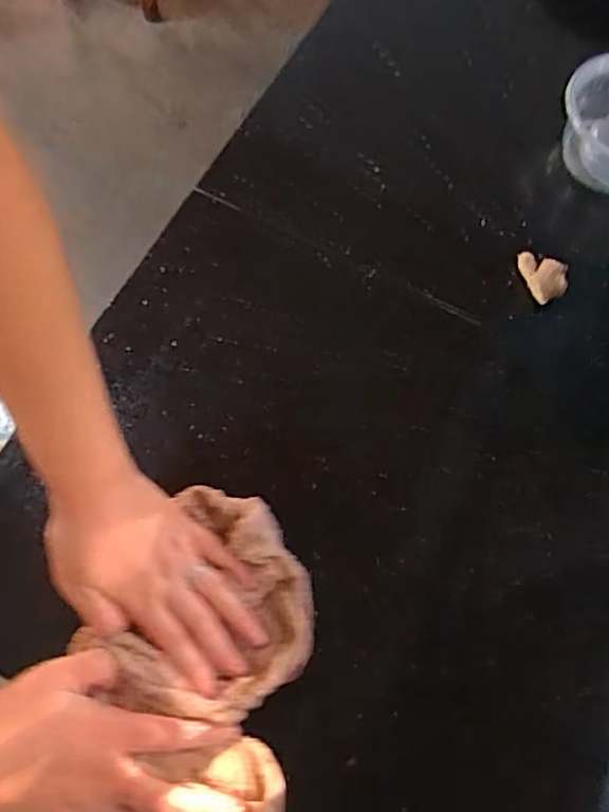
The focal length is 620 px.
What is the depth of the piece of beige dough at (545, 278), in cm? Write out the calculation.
Opposite edges: (542, 258), (542, 306)
Real size ≈ 4.2 cm
Apparent size = 306 - 258 = 48 px
Depth = focal length * real size / apparent size = 620 * 4.2 / 48 = 54.2 cm
